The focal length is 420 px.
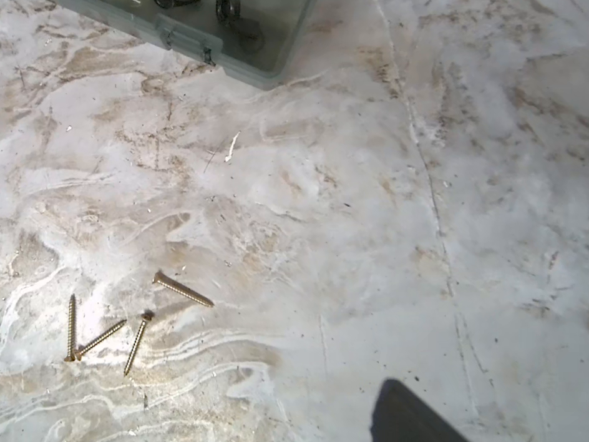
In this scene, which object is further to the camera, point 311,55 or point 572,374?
point 572,374

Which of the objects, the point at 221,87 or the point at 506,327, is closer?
the point at 221,87

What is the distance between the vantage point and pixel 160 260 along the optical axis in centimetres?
26.0

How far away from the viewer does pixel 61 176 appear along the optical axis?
0.251 m

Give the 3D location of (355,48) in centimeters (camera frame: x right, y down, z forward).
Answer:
(3.4, -9.6, 25.8)

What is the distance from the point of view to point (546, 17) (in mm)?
265

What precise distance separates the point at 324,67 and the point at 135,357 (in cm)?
20.5

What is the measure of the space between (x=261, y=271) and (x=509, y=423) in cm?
14.6

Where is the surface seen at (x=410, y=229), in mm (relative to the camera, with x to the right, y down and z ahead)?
(60, 3, 268)

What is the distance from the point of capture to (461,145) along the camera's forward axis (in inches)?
10.50

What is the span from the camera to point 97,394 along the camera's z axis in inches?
10.35

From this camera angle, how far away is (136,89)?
250 mm

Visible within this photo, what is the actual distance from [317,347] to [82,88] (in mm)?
211

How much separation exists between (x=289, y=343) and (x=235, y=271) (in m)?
0.050

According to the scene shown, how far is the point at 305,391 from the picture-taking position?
0.271 m

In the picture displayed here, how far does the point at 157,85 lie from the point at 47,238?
121 mm

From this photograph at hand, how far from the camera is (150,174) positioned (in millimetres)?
255

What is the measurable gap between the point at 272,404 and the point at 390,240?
0.372ft

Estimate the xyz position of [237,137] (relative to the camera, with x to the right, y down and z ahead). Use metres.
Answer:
(-0.036, -0.048, 0.257)

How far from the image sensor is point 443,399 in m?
0.276
